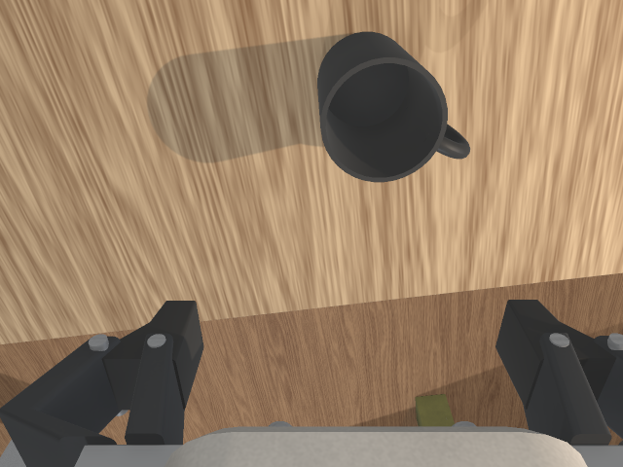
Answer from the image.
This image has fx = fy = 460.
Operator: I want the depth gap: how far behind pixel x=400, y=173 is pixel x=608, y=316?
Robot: 1.248 m
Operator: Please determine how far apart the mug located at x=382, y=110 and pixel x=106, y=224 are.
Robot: 0.262 m
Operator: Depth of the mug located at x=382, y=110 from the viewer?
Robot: 0.360 m
